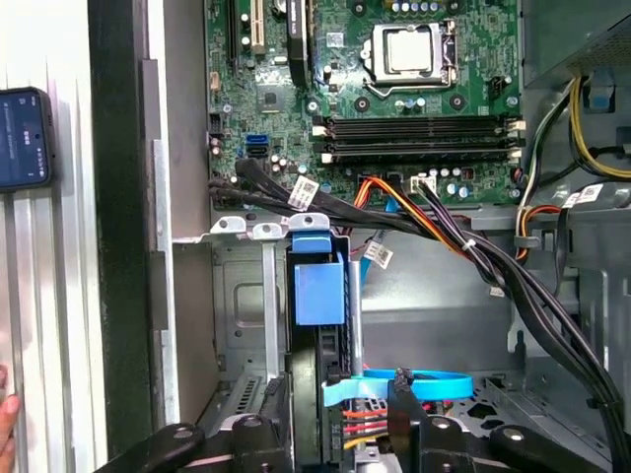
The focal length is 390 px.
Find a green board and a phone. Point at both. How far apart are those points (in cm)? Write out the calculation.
Green board: at (485, 29), depth: about 30.5 cm
Phone: at (27, 133), depth: about 30.8 cm
Offset across the image: about 37.3 cm
Depth offset = 30.8 - 30.5 = 0.3 cm
Straight-line distance = sqrt(offset across the image^2 + depth offset^2) = sqrt(37.3^2 + 0.3^2) = 37.3 cm
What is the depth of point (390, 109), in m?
0.305
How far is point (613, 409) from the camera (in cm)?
19.1
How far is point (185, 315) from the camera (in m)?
0.240
